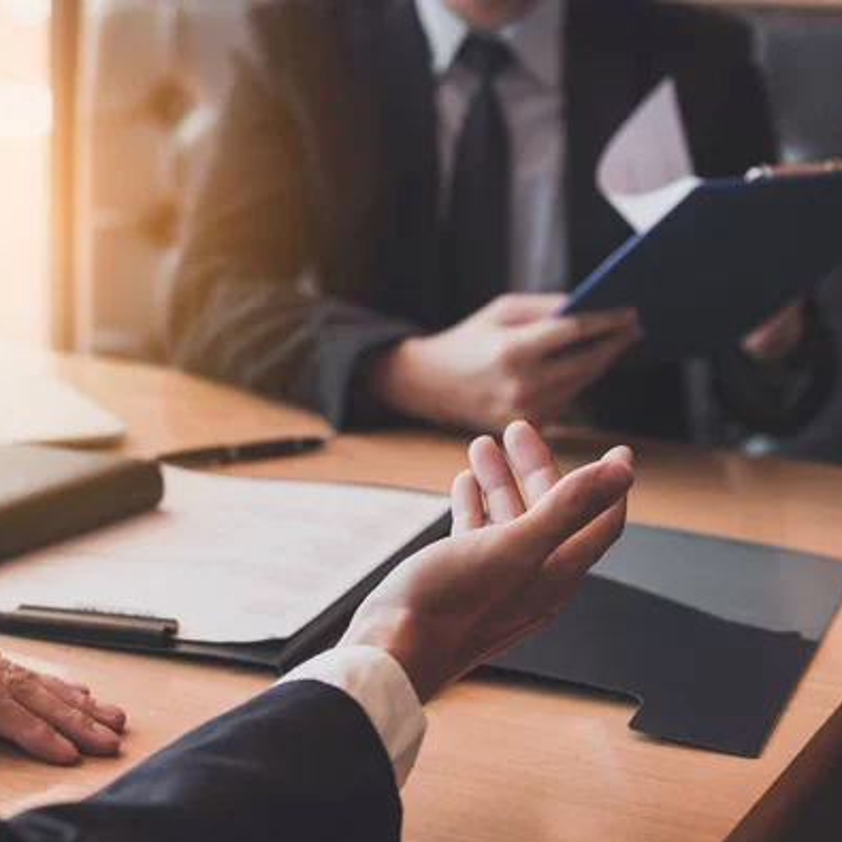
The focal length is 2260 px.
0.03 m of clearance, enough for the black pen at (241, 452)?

yes

